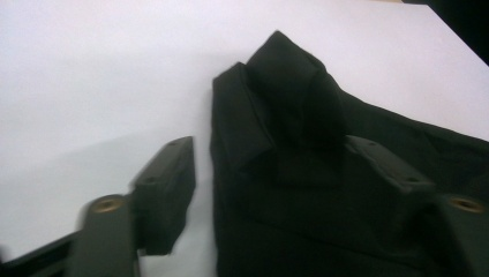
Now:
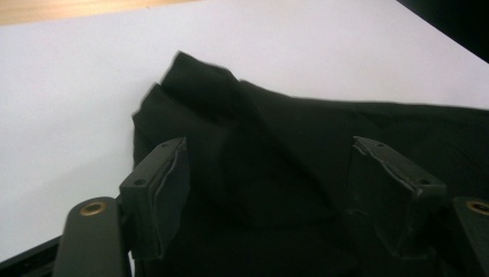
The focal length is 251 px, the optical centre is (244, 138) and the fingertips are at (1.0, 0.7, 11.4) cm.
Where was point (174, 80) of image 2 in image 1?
[261, 61]
